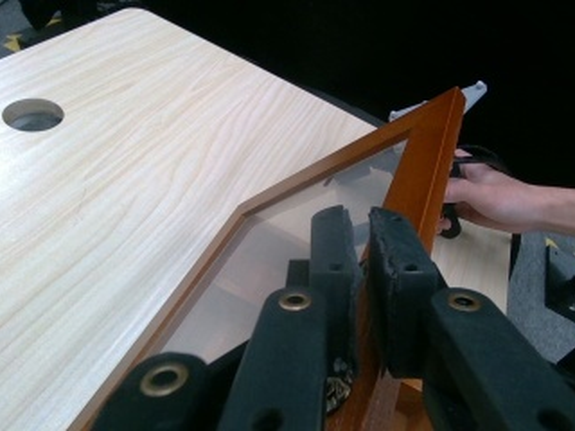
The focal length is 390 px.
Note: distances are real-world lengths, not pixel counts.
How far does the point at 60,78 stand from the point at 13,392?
32.6 cm

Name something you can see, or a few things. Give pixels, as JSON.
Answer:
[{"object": "glazed lid", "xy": [428, 157]}]

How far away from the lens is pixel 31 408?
0.847 feet

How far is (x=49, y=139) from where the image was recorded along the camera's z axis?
0.389m

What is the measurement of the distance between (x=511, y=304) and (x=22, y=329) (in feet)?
4.687

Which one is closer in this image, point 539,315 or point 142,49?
point 142,49

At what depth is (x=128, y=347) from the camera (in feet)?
0.960

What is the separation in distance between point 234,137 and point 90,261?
0.203 metres

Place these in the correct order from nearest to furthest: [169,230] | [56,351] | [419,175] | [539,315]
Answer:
[419,175]
[56,351]
[169,230]
[539,315]

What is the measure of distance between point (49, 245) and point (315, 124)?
1.041ft

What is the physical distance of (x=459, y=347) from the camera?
0.194ft

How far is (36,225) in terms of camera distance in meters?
0.333

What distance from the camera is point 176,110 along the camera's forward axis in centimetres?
45.5

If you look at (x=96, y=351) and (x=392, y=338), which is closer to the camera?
(x=392, y=338)

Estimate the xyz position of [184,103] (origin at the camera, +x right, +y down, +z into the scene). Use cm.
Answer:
(-11.9, -13.1, 46.5)

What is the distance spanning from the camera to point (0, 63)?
434 mm

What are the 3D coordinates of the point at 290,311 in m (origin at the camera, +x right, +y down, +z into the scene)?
(0.001, 0.017, 0.070)

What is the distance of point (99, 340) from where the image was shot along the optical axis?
0.291m
